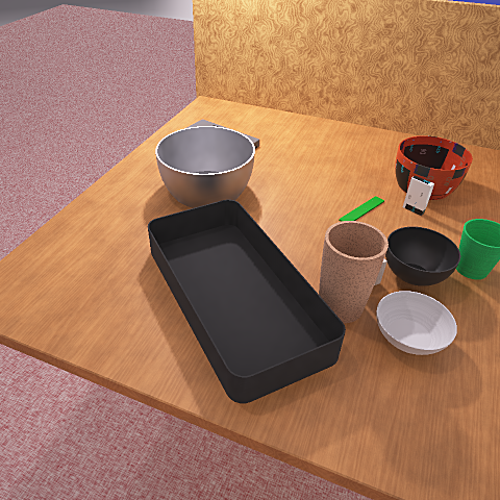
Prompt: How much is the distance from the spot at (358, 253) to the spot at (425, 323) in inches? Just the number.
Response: 6.1

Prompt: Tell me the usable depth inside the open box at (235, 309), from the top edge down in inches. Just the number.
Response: 2.4

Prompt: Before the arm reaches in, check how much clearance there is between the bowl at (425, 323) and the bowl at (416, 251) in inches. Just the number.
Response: 1.2

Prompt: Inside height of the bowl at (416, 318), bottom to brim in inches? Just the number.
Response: 1.6

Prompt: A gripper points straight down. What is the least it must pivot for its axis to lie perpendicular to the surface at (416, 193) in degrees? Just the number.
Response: 90

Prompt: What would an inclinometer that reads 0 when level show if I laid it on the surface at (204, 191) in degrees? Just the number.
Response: 81

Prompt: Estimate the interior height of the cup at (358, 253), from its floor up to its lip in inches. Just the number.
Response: 5.6

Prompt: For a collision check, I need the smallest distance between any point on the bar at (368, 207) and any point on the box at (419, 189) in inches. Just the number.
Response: 1.6

